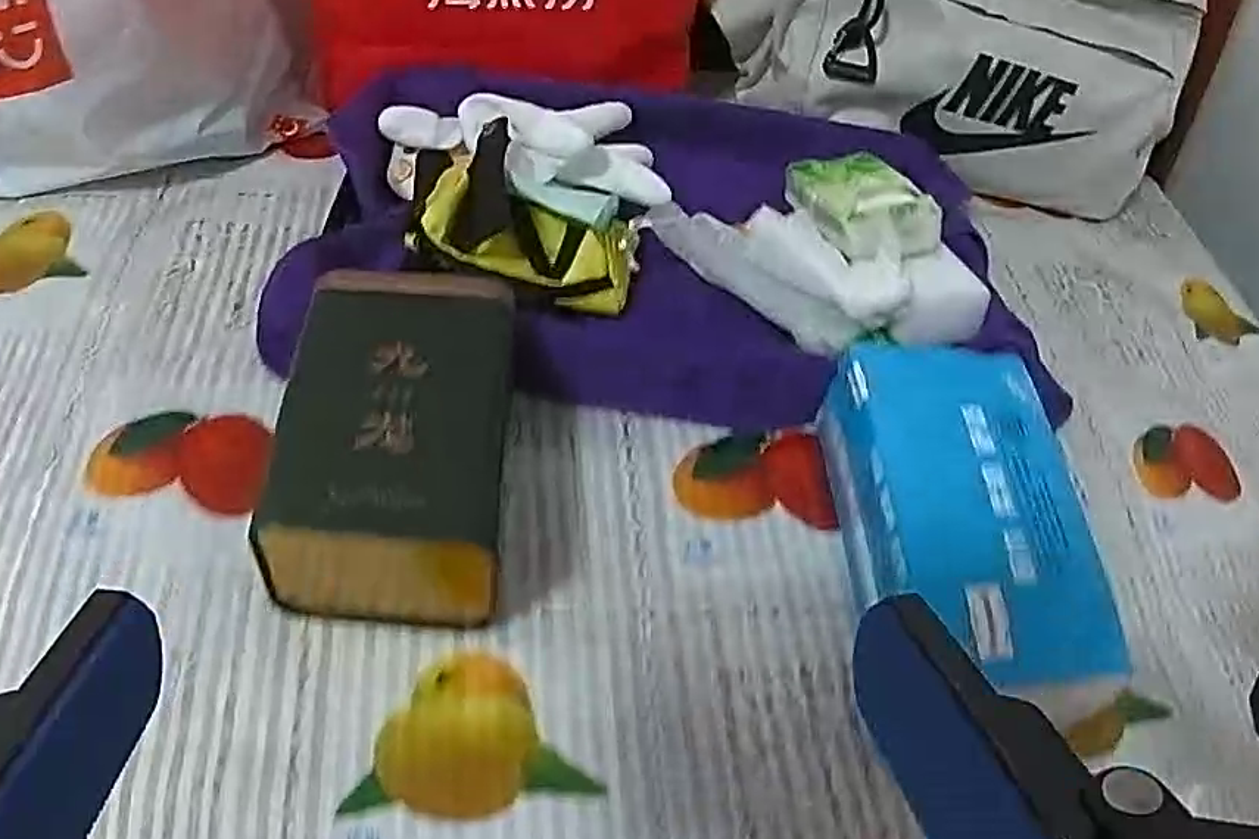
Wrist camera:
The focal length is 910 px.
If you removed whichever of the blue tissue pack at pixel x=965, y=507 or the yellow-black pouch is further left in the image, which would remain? the blue tissue pack
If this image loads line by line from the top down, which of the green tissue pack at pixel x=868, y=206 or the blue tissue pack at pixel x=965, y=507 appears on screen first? the green tissue pack
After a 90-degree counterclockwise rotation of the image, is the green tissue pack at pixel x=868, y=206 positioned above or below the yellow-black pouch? above
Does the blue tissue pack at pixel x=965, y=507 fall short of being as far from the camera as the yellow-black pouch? yes
